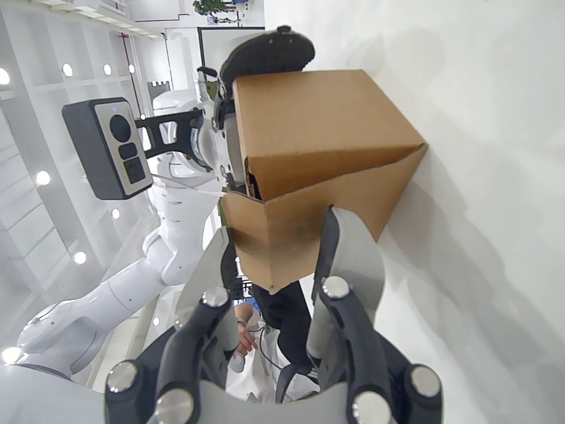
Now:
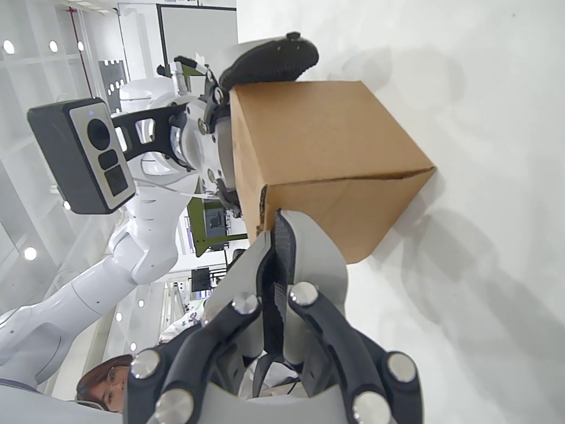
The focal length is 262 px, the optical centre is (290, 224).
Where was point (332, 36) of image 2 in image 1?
[337, 35]
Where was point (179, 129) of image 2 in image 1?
[197, 130]
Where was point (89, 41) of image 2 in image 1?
[139, 64]
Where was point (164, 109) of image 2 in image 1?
[186, 113]
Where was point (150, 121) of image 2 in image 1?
[173, 123]
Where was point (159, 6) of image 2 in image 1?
[199, 29]
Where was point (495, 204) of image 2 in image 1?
[480, 187]
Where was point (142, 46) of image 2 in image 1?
[186, 67]
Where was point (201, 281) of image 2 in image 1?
[234, 290]
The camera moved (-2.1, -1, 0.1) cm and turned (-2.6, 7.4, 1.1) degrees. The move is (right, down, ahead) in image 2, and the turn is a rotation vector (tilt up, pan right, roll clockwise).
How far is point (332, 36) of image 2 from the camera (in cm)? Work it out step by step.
Match in image 1: (337, 35)
Lens distortion: small
Without the rotation = (337, 35) rotated by (2.6, -7.4, -1.1) degrees = (300, 19)
Disparity in x = 300 - 332 = -32 px
Pixels from centre = 300 - 290 = 10 px
Depth = (focal length * move right - pixels from centre * move ahead) / disparity = (262 * (-2.1) - 10 * 0.1) / (-32) = (-550.2 - 1) / (-32) = -551.2 / (-32) = 17.2 cm
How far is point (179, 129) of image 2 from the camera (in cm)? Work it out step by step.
Match in image 1: (197, 130)
Lens distortion: small
Without the rotation = (197, 130) rotated by (2.6, -7.4, -1.1) degrees = (153, 113)
Disparity in x = 153 - 179 = -26 px
Pixels from centre = 153 - 290 = -137 px
Depth = (focal length * move right - pixels from centre * move ahead) / disparity = (262 * (-2.1) - (-137) * 0.1) / (-26) = (-550.2 - (-13.7)) / (-26) = -536.5 / (-26) = 20.6 cm
